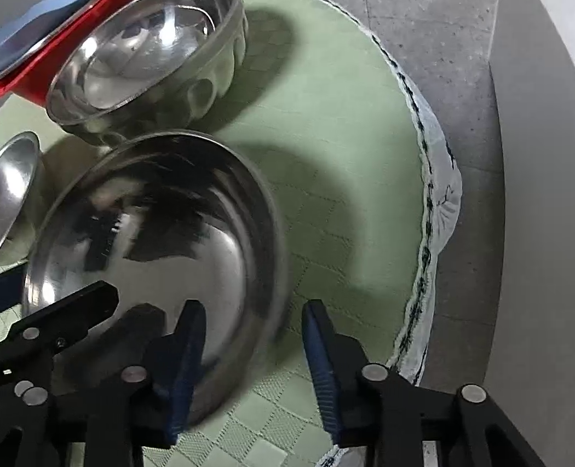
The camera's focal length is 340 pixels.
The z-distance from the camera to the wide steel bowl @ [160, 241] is 14.8cm.
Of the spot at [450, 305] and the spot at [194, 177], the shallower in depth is the spot at [194, 177].
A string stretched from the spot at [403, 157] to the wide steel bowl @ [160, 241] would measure 11.8cm.
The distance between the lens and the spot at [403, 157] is 14.6cm.
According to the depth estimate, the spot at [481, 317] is 86.4cm from the camera.
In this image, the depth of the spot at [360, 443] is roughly 6.9cm.
